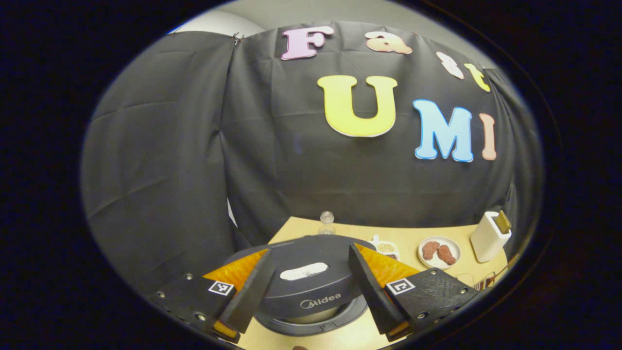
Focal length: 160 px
Range to the spot at pixel (318, 105) (cm)? Answer in JSON.
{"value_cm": 63.8}

Depth of the spot at pixel (357, 227) from the viewer (cm)? Answer in JSON.
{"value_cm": 74.0}

does the spot at pixel (220, 134) sit further than 50 cm away from the lens
Answer in JSON.
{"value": true}

I'd like to know the distance between the spot at pixel (414, 109) and the spot at pixel (241, 107). (in cm) Answer in JSON.
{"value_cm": 85.3}

